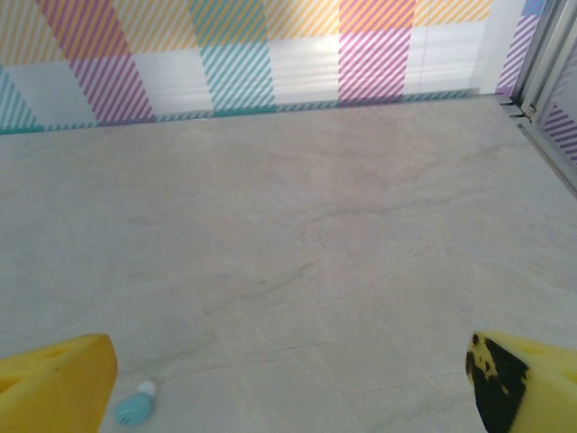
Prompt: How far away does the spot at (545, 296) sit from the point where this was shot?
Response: Close to 25.5 centimeters.

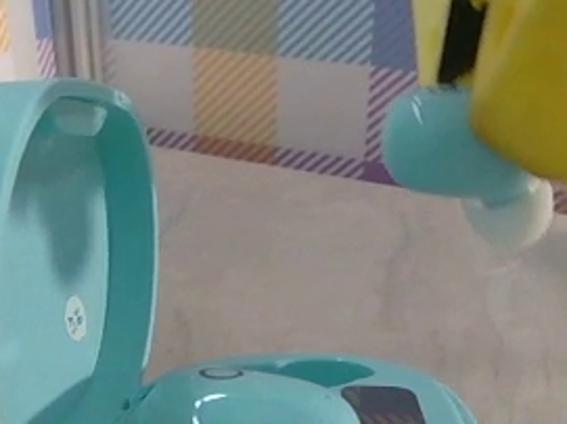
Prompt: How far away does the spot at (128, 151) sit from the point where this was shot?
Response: Close to 10.1 centimeters.

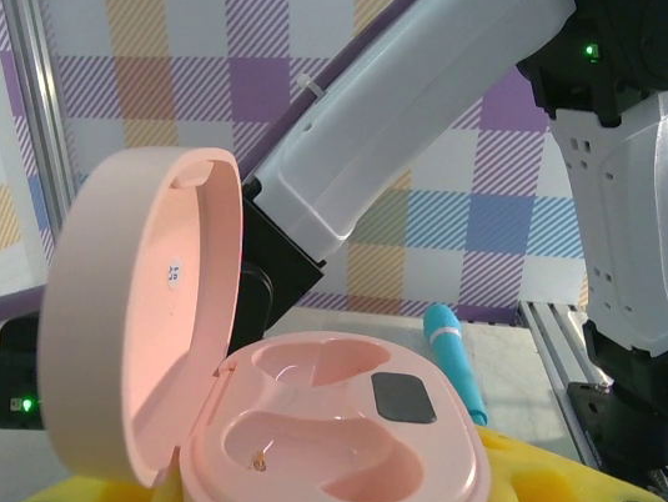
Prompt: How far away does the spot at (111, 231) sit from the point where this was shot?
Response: Close to 6.2 centimeters.

